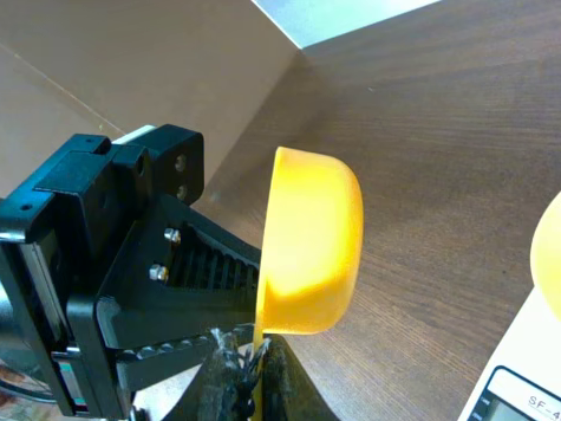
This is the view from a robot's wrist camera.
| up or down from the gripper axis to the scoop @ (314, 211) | Up |
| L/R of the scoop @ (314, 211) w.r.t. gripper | Right |
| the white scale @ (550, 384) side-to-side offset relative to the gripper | Right by 16.1 cm |
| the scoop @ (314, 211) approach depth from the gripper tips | 1.7 cm |
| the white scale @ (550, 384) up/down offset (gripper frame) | Down by 10.1 cm |
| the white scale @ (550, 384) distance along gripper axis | 7.9 cm |
